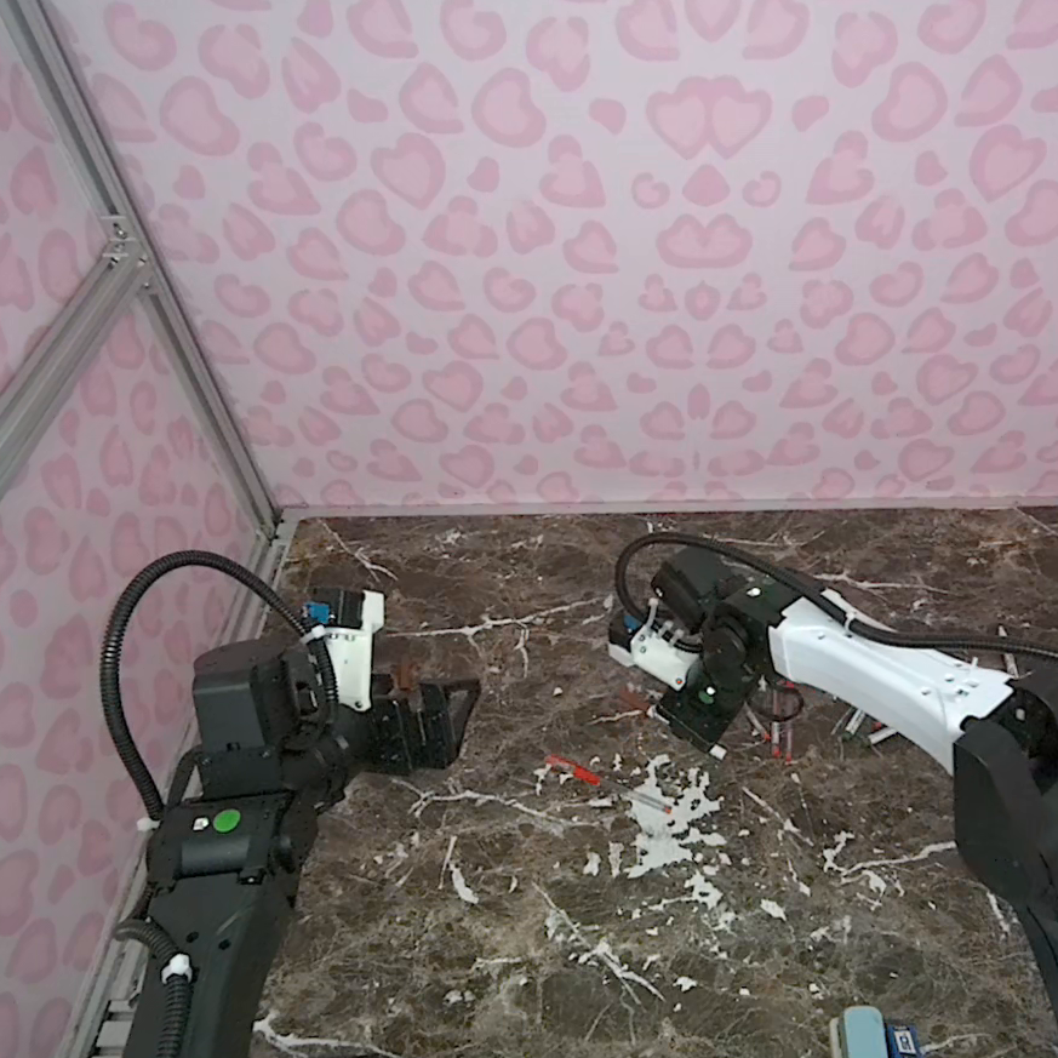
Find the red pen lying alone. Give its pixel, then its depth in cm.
(555, 760), 98.7 cm
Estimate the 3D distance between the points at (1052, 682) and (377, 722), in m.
0.474
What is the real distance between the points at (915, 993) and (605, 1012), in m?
0.286
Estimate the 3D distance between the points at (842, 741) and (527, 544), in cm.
48.1
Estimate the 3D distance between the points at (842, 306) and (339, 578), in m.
0.705
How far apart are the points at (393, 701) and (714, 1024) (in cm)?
42.5
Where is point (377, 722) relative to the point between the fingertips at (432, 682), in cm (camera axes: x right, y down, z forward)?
-1.7, 1.9, -10.0
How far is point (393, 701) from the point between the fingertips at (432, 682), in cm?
11.2
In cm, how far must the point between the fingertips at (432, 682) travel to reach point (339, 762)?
14.4
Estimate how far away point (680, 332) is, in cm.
106.7
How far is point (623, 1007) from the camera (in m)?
0.831
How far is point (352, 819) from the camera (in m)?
0.952
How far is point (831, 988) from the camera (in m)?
0.837
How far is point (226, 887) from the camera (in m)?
0.509
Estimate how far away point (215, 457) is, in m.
1.154
